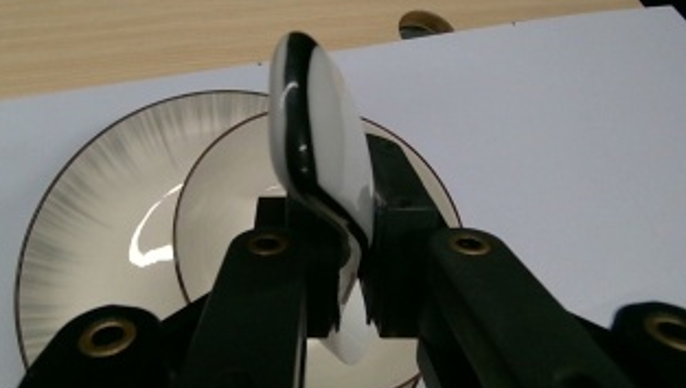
What's the camera's distance to the spot at pixel 40,345?
Answer: 17.9 centimetres
Depth of the spot at pixel 489,9 from the viewer?
Answer: 40.4 centimetres
what is distance of the spot at pixel 520,255 to the camera
Answer: 28.9 centimetres
Order the spot at pixel 500,33 and the spot at pixel 244,292 by distance to the camera: which is closest?
Answer: The spot at pixel 244,292
I want to know how far the spot at pixel 500,33 is from the spot at pixel 220,255.
Answer: 28.2 centimetres
